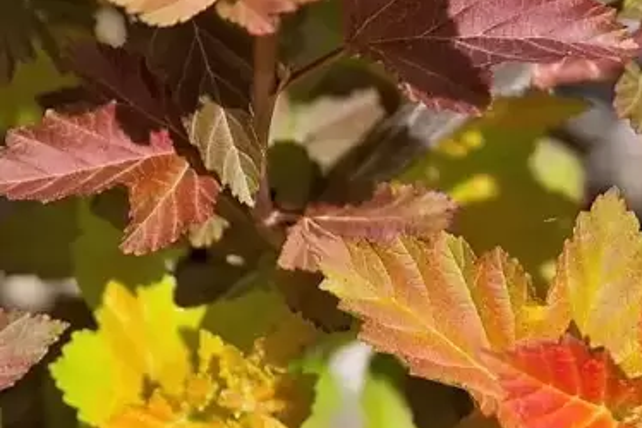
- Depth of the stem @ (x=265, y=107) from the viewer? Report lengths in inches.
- 12.3 in
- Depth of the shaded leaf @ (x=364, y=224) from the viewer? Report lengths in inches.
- 13.2 in
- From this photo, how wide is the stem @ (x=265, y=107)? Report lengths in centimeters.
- 0.4 cm
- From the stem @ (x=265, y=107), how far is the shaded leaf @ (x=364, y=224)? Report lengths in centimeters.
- 3.1 cm
